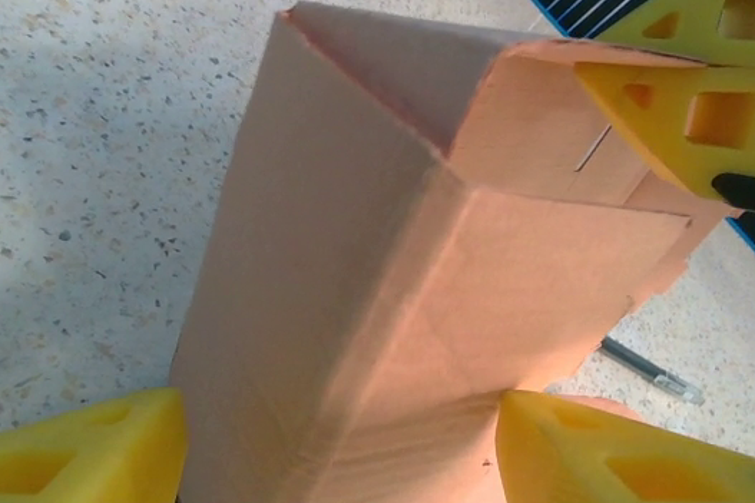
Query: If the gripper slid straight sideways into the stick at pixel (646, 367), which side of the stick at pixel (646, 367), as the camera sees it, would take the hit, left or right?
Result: left
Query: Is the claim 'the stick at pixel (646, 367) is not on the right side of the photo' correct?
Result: no
